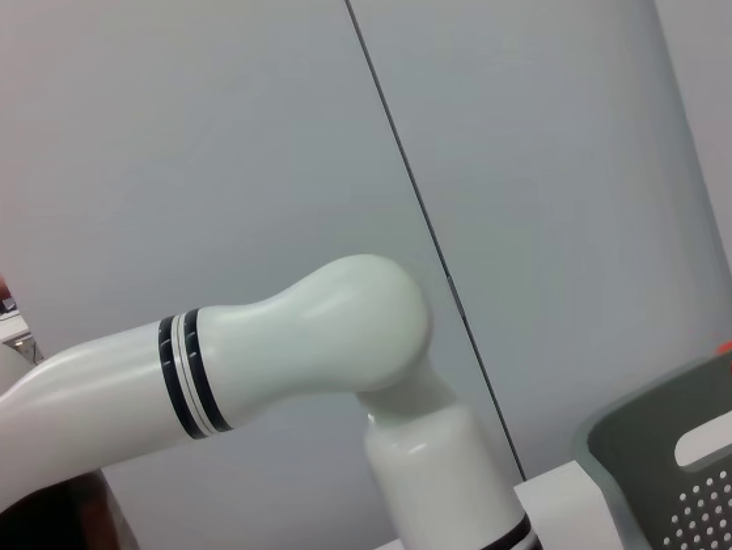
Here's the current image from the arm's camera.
How far away from the viewer does the spot at 452,456 sit (mm)? Leave out the unit. -> 436
Say the depth of the spot at 152,406. I need it in mm. Leave out the unit. -> 390
Depth of the spot at 143,444 from the viewer (mm)? Leave out the unit. -> 399
Estimate the true distance between the spot at 152,406 and the spot at 143,444. I need it in mm. Leave out the unit. -> 23
So how far away from us is the spot at 215,119 in this picture (mm)? Leave out the unit. -> 732
